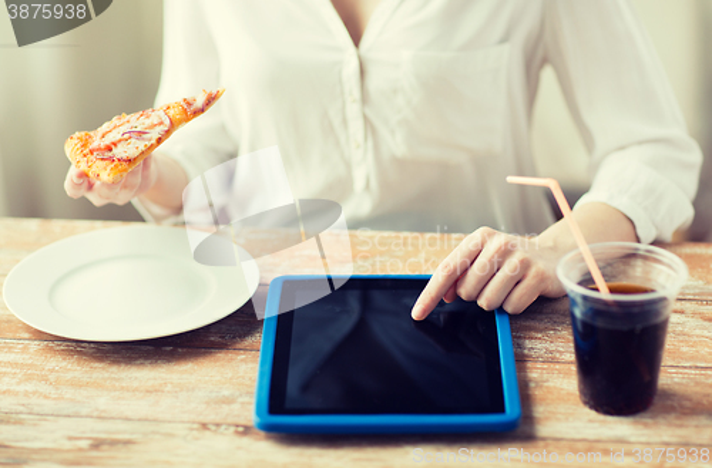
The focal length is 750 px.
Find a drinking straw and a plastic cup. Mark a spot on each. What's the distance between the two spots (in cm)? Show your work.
Drinking straw: at (570, 224), depth ≈ 54.3 cm
Plastic cup: at (621, 323), depth ≈ 51.4 cm
Difference in the image plane ≈ 7.4 cm
Depth difference = 54.3 - 51.4 = 2.9 cm
Straight-line distance = sqrt(difference in the image plane^2 + depth difference^2) = sqrt(7.4^2 + 2.9^2) = 7.9 cm
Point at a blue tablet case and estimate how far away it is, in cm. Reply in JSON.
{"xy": [380, 420], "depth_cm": 53.3}
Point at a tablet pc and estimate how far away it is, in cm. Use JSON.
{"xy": [380, 362], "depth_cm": 59.2}
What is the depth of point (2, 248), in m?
0.857
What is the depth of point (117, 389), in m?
0.599
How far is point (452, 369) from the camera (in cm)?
58.2
